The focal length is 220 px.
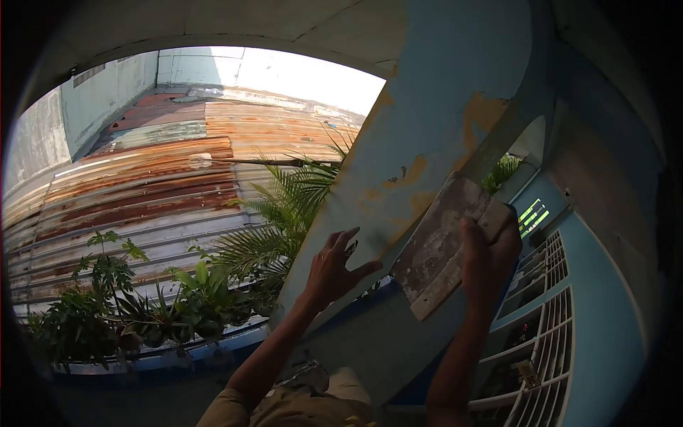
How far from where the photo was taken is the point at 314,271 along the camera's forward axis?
1.247 feet

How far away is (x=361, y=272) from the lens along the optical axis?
0.377 meters

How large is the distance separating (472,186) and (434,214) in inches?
2.85

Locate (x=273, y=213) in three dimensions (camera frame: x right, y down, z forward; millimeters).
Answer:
(-416, -54, 1357)

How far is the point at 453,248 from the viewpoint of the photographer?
0.266 metres

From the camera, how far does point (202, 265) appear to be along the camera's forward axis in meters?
1.097

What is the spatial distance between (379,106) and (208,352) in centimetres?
164.7

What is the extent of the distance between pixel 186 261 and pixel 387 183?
2.881 meters

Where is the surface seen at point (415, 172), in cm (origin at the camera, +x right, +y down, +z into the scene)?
(13.0, -8.4, 34.9)

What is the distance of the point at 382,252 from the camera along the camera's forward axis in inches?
17.58

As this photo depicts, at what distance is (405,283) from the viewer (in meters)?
0.326

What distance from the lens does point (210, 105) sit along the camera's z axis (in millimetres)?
4669

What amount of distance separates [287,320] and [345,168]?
33.7 centimetres

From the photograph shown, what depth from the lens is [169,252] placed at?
6.897 feet

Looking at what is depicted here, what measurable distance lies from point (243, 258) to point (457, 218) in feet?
3.137

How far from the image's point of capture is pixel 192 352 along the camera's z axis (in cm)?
105.1

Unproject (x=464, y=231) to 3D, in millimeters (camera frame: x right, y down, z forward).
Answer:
(150, 11, 230)
